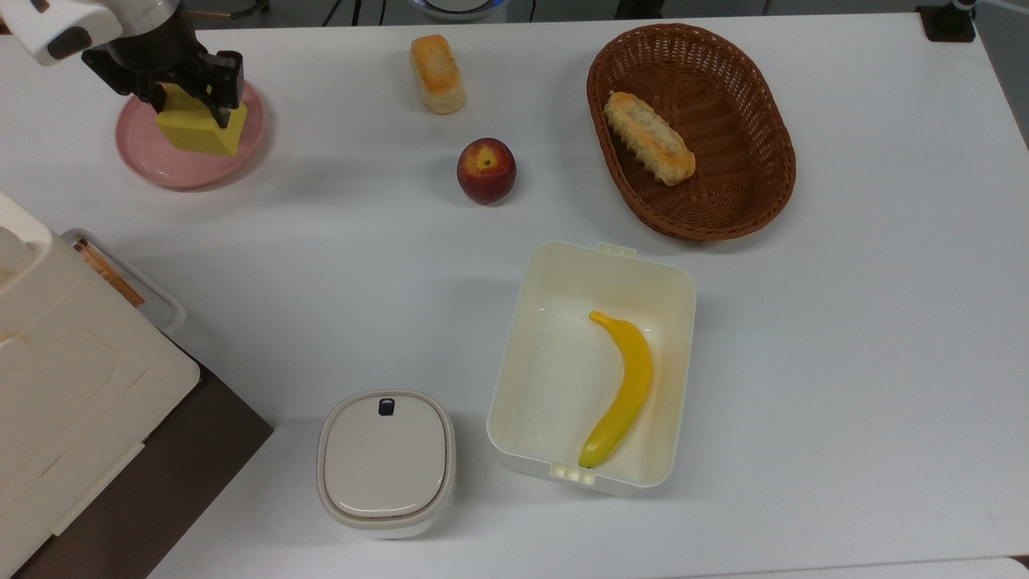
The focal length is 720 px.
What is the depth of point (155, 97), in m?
0.708
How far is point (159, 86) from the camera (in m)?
0.714
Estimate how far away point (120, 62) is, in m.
0.605
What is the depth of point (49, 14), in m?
0.527
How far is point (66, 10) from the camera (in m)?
0.526
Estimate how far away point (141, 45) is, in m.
0.582
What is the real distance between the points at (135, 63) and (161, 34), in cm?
4.0
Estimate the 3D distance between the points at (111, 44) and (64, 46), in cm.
4.9
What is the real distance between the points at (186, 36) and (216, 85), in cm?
9.1
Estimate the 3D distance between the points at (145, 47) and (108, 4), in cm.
6.1
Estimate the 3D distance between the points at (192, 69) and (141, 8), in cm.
10.5
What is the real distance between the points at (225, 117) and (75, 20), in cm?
20.6
